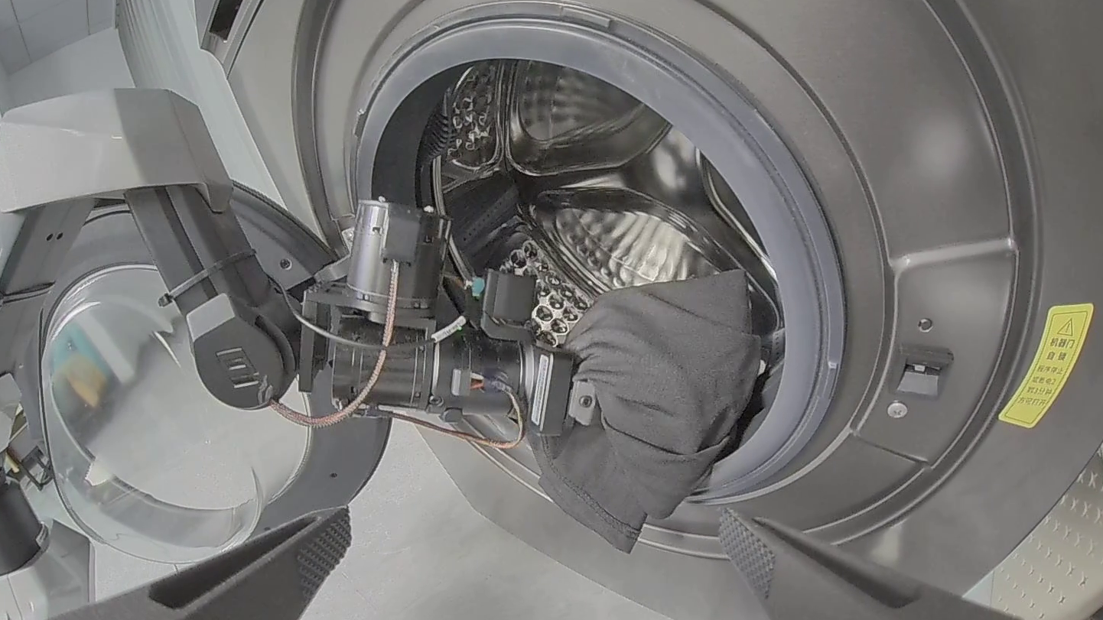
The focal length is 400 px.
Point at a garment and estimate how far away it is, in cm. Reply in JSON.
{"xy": [671, 352], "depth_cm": 21.9}
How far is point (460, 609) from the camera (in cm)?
50.8
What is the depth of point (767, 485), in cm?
19.2
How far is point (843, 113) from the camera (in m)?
0.090
